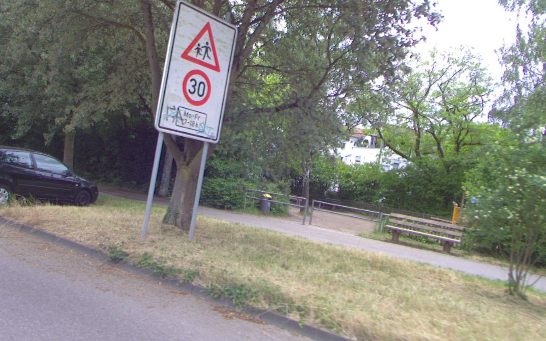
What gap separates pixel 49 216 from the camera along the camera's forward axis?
731 centimetres

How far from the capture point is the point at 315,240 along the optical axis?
11.3 m

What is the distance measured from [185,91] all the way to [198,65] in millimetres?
517

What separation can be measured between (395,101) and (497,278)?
448 cm

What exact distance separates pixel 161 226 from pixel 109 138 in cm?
1431

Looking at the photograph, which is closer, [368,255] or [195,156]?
[195,156]

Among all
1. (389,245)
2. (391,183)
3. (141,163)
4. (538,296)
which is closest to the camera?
(538,296)

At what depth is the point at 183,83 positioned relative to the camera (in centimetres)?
625

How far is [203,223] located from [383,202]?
2727 cm

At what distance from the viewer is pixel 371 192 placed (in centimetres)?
3549

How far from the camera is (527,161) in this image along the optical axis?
652 centimetres

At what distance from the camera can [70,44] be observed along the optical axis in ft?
23.7

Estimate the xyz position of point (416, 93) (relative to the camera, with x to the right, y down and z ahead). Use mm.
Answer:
(2973, -1552, 8490)

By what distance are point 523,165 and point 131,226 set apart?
6.91 m

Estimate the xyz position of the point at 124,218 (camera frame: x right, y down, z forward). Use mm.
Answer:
(-3308, 1014, 8629)

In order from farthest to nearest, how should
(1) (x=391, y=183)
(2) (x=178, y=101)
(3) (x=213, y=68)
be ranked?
1. (1) (x=391, y=183)
2. (3) (x=213, y=68)
3. (2) (x=178, y=101)

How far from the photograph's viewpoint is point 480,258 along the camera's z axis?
1212 centimetres

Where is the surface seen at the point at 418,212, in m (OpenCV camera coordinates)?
(10.63, 2.97, 29.83)

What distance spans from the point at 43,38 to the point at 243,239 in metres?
5.29

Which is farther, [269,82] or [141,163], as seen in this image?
[141,163]

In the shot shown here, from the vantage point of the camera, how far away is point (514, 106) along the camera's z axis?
1011 inches

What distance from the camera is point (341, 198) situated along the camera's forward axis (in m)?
38.5

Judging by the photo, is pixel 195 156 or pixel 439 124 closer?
pixel 195 156
